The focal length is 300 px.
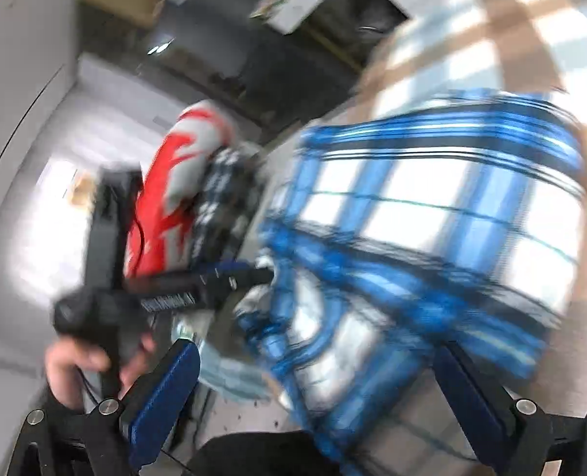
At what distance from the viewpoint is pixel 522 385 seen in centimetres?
9.8

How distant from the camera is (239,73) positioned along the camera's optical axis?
1.754 metres

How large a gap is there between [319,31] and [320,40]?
2.59 inches

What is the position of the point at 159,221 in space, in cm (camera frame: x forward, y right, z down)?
(35.0, -16.9, -2.2)

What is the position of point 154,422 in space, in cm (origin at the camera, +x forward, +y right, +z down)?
(6.7, -4.1, 5.1)

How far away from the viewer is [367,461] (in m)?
0.143

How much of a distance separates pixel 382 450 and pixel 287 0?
1636mm

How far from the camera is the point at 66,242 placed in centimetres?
219.2

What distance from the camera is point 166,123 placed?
8.287 ft

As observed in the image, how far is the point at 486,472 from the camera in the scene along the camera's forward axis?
0.086m

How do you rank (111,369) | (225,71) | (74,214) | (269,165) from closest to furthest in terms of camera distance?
(111,369) → (269,165) → (225,71) → (74,214)

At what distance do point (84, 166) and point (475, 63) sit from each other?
305.3 centimetres

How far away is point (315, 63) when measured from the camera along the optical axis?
1.542 m

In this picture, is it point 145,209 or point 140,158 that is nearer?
point 145,209

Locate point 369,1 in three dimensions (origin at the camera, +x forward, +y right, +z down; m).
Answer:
(1.207, 0.373, -1.297)

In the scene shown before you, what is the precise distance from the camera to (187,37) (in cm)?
151.2

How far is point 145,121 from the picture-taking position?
2538mm

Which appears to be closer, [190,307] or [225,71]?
[190,307]

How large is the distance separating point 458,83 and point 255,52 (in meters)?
1.650

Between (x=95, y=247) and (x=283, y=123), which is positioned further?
(x=283, y=123)

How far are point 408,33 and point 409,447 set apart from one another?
0.579m

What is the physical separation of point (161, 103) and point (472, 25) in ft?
8.627

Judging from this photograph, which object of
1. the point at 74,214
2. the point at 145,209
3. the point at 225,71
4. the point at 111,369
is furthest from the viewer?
the point at 74,214
